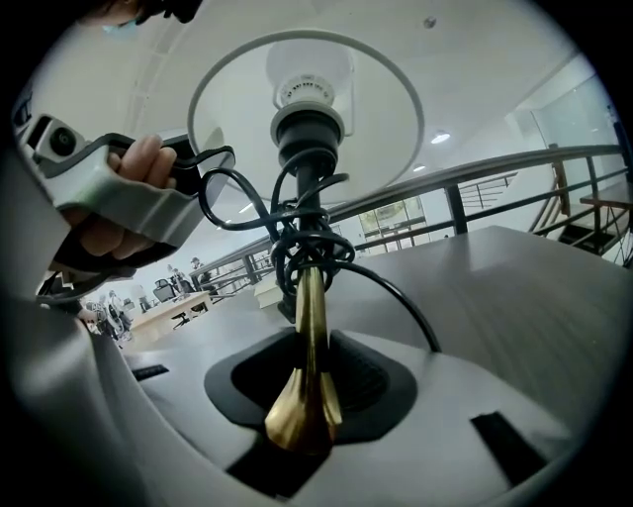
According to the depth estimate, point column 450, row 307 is 18.1 centimeters from the camera.
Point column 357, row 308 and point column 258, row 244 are 93.8 centimeters apart.
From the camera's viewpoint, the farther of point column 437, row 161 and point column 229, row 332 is point column 437, row 161.
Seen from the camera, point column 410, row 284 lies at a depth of 29.9 centimeters.
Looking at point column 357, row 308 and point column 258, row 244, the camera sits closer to point column 357, row 308.
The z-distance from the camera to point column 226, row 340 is 30.0 centimeters.
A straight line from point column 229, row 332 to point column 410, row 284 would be 46.6 centimeters long.
